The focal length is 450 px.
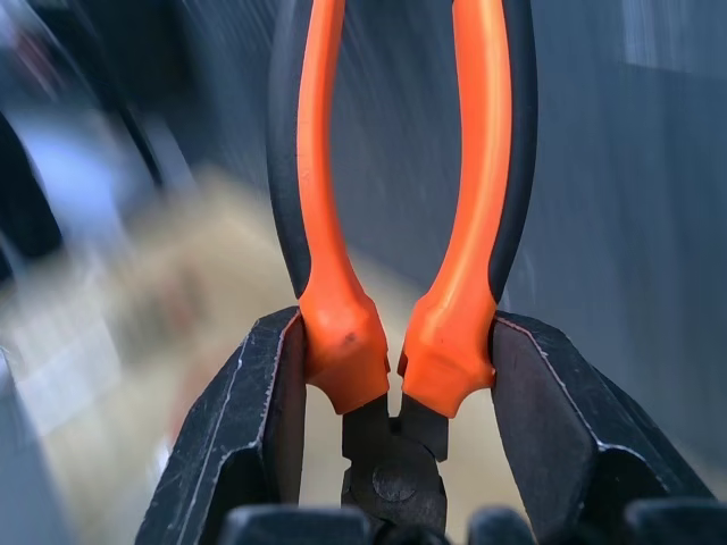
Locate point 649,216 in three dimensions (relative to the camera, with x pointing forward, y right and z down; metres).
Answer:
(0.204, 0.132, -0.026)

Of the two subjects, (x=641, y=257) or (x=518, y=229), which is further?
(x=641, y=257)

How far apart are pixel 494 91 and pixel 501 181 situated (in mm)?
17

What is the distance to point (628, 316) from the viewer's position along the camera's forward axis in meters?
0.241

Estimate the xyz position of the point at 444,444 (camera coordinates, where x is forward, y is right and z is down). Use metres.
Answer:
(0.089, 0.017, 0.034)

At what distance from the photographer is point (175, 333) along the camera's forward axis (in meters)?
0.396

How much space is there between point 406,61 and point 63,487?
0.358m

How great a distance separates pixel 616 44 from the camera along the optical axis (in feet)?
0.581

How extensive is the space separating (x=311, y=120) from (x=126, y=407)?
34.4cm

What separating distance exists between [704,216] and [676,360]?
0.286 ft

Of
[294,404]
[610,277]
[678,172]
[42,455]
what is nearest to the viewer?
[294,404]

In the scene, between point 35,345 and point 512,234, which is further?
point 35,345

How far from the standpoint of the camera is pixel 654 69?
17.3 cm

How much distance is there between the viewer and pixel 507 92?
0.082 metres

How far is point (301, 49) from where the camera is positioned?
8.3 centimetres

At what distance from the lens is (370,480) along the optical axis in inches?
3.26

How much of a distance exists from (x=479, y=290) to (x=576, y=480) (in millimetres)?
34

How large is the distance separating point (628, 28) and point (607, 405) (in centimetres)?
17.1

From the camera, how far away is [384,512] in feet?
0.256

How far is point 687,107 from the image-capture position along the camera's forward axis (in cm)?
17.2

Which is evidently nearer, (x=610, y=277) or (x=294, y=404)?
(x=294, y=404)

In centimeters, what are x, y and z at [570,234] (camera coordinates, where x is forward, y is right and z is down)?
(23.9, 11.2, -2.0)

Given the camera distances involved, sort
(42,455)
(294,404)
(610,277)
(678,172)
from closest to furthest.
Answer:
(294,404) < (678,172) < (610,277) < (42,455)
